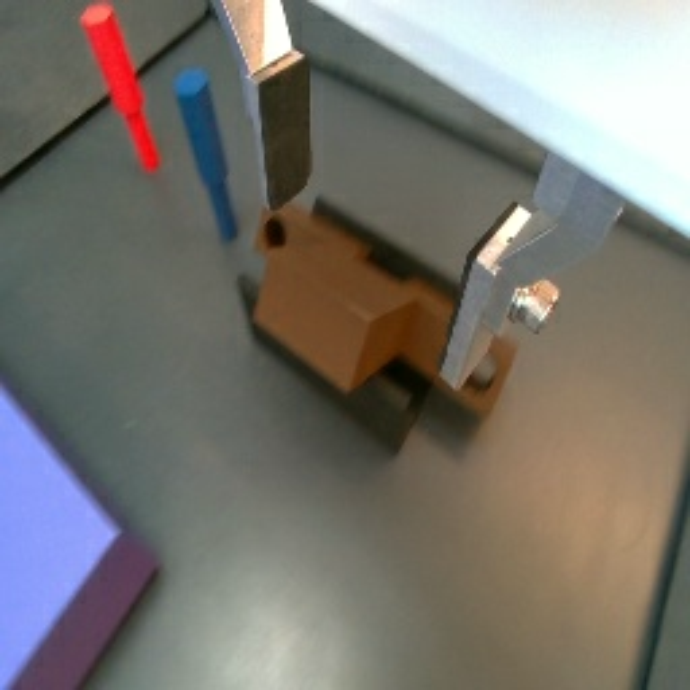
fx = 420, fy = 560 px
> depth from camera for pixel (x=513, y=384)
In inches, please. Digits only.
11.0
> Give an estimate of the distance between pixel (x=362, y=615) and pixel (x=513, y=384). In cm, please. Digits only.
14.8
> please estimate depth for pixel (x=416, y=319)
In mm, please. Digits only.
252
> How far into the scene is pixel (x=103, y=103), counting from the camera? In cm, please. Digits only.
43.1
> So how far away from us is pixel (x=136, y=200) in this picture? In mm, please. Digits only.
367
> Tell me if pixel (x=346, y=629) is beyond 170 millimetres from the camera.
yes
